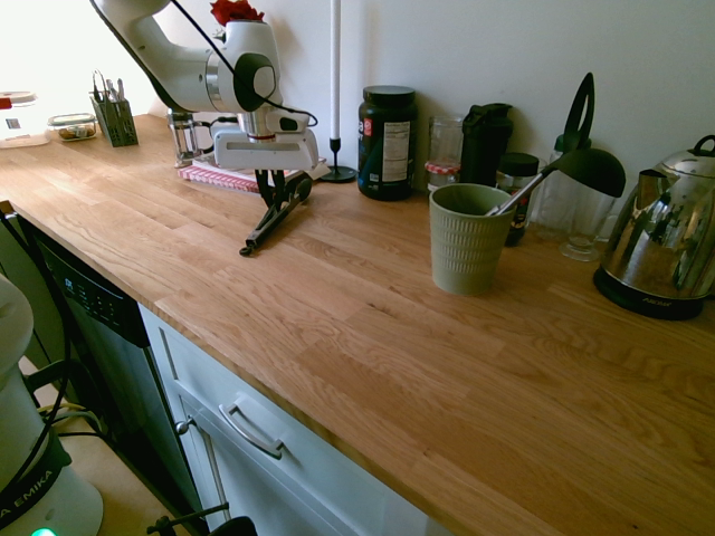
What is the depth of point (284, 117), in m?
0.773
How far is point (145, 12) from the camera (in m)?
0.501
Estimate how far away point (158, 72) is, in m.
0.650
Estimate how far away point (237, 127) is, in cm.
82.0
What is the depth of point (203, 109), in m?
0.699
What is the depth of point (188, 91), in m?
0.669
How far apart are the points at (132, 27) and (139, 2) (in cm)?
8.8
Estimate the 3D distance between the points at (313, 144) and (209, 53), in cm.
23.0
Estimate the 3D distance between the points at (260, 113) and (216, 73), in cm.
12.4
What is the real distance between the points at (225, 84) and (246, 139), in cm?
17.1
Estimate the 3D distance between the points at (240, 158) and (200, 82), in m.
0.195
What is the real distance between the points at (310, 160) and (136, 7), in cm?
37.9
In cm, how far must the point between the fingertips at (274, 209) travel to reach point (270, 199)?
2.5
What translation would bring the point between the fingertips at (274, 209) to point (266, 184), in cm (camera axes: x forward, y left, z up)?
-4.2, 0.8, 4.3
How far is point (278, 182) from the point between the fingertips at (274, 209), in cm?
6.9
